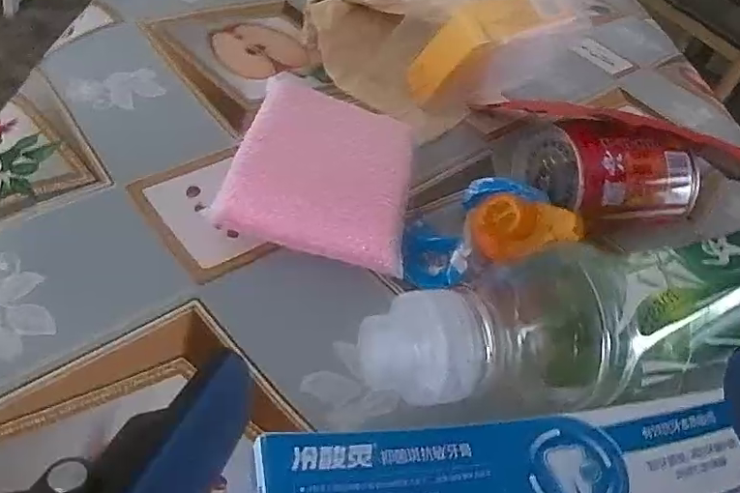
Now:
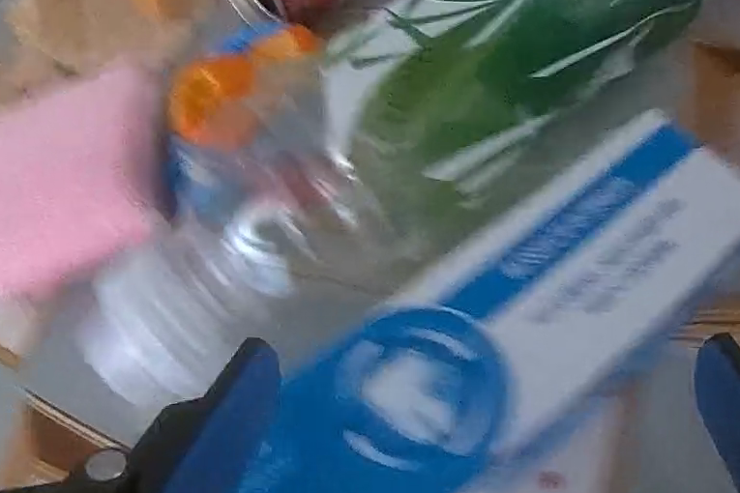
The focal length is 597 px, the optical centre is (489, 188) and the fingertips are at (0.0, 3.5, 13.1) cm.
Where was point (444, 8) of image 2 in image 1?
[684, 273]
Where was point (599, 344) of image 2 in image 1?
out of view
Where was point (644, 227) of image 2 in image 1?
[716, 446]
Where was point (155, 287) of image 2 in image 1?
[460, 323]
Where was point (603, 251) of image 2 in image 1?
[693, 447]
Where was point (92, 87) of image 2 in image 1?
[372, 123]
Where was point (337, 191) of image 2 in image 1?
[609, 349]
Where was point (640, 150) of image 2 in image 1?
[725, 404]
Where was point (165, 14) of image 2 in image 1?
[425, 101]
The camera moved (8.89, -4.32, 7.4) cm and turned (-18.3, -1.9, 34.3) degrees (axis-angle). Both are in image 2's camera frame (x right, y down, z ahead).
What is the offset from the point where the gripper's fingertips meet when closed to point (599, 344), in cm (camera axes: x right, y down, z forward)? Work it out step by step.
Same point in image 1: out of view, so can't triangulate
Estimated depth ≈ 13.4 cm
Right of the camera ≈ 2.6 cm
Down from the camera ≈ 3.7 cm
From the fingertips = (right, down, depth) - fingertips = (2.6, 3.7, 13.4) - (0.0, 3.5, 13.1) = (2.6, 0.2, 0.3) cm
Would the fingertips close on that exact spot? maybe
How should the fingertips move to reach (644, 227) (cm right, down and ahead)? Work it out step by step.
Same point in image 1: (716, 446)
Lens distortion: too large to triangulate
Estimated depth ≈ 15.1 cm
Right of the camera = (x - centre x) · depth / focal length = (644 - 489) · 15.1 / 597 = 3.9 cm
Down from the camera = (y - centre y) · depth / focal length = (227 - 188) · 15.1 / 597 = 1.0 cm
From the fingertips = (right, down, depth) - fingertips = (3.9, 1.0, 15.1) - (0.0, 3.5, 13.1) = (3.9, -2.5, 2.0) cm
Would the fingertips close on that exact spot? no
